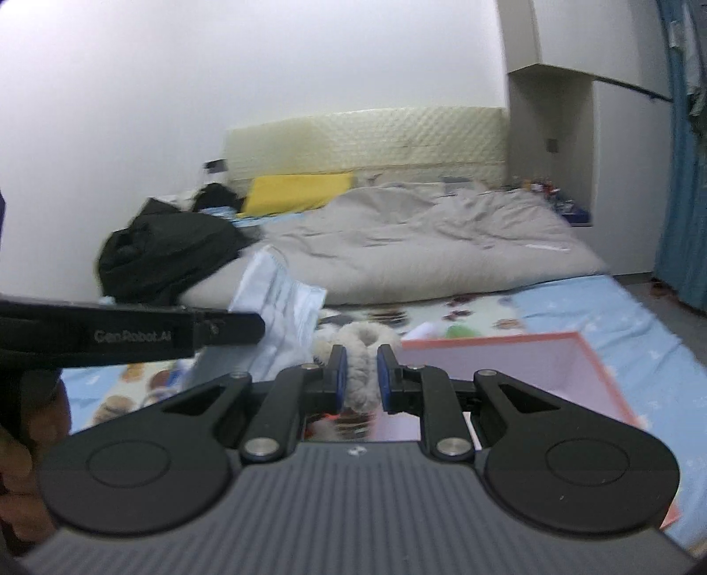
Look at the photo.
[INFO] the spot at (142, 180) vs the spot at (264, 228) depth delta: 1 foot
[INFO] camera range to the spot at (430, 147): 6 feet
[INFO] far object the spot at (217, 29) vs the spot at (234, 326): the spot at (217, 29)
[INFO] the spot at (406, 46) depth value: 6 feet
[INFO] sensor-to-spot at (565, 239) distance: 3 feet
